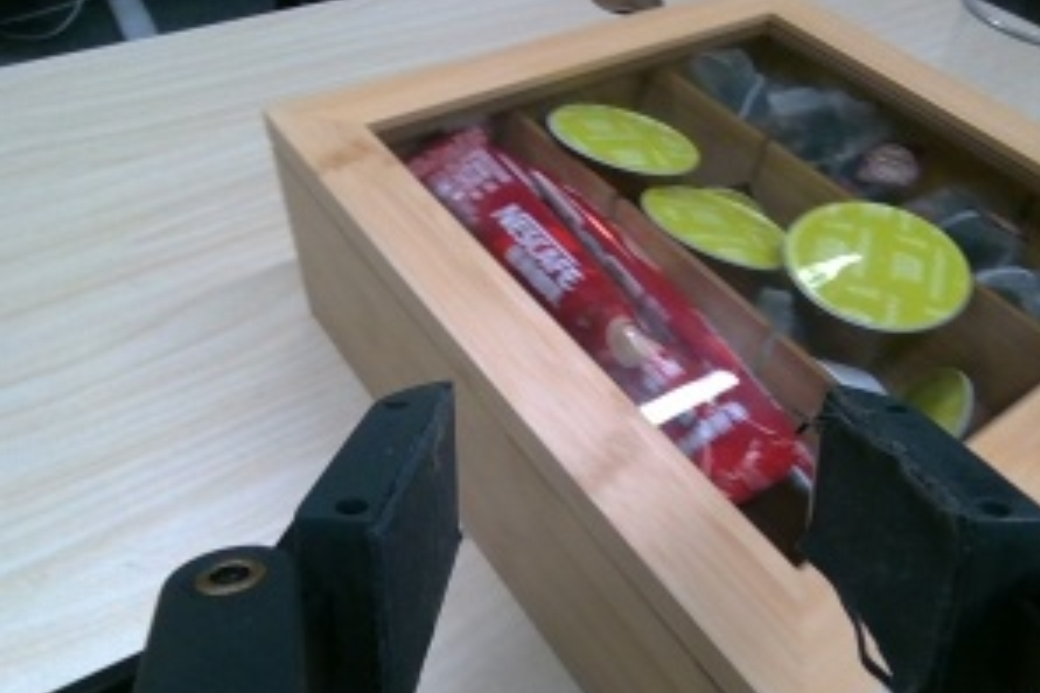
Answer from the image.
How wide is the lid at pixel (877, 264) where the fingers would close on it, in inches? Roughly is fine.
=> 2 inches
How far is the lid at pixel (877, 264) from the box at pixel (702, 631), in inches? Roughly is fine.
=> 5 inches
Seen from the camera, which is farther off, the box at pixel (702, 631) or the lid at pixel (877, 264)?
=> the lid
